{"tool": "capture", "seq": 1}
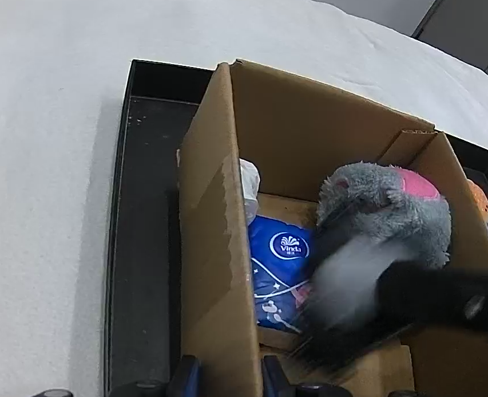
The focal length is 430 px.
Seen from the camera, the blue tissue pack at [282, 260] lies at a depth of 23.4 cm.
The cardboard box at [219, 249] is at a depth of 16.5 cm.
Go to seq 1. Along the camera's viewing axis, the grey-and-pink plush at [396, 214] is 22.0 cm out.
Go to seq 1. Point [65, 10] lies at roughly 41.3 cm from the camera.
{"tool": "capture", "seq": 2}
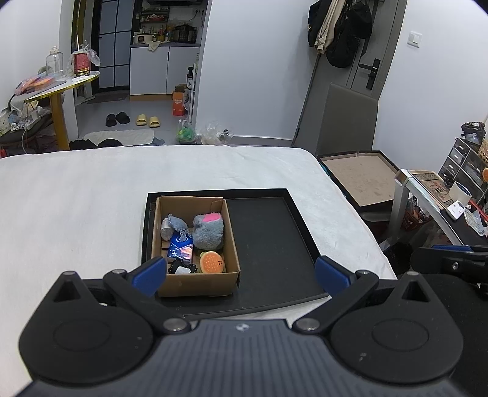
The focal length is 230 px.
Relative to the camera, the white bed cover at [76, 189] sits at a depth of 61.5 cm.
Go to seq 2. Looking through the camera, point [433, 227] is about 71.3 cm away.
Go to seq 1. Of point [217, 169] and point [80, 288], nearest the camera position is point [217, 169].
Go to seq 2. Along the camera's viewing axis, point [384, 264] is 57.6 cm out.
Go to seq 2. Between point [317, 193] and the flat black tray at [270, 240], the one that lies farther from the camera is point [317, 193].
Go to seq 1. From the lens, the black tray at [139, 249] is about 25.2 cm away.
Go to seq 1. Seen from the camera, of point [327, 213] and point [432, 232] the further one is point [327, 213].
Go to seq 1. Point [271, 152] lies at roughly 27.4 cm from the camera.
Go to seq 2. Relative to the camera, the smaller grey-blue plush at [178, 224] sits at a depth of 50.5 cm.
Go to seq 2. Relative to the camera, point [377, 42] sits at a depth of 95.4 cm.
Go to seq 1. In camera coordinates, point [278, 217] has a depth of 29.1 cm.
